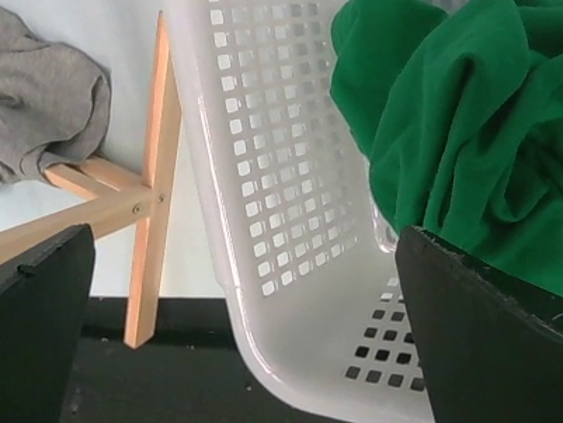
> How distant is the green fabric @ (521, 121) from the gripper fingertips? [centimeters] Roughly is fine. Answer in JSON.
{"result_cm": 8}
